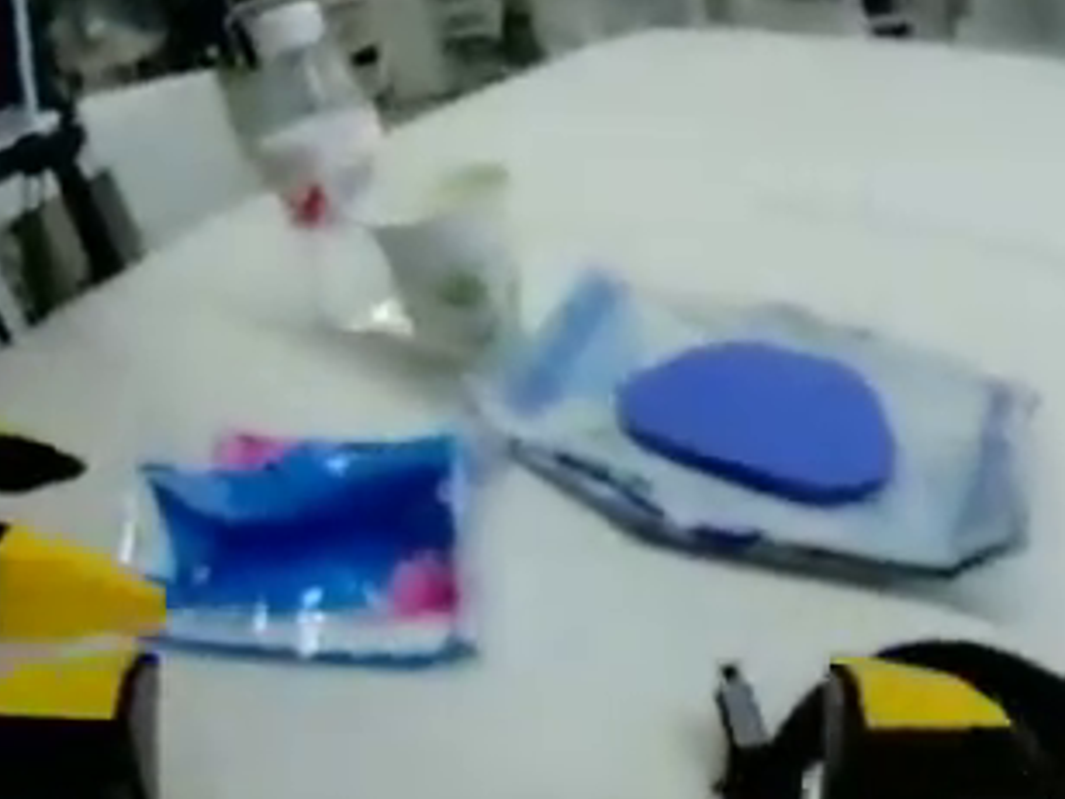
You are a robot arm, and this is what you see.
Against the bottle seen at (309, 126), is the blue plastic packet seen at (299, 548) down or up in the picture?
Down.
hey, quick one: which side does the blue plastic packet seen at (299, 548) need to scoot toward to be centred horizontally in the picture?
Right.
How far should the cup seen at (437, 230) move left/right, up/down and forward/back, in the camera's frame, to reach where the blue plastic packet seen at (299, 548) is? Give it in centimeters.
Left 4.7 centimeters, down 12.1 centimeters, back 5.2 centimeters.
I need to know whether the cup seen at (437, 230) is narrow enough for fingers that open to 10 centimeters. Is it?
Yes.
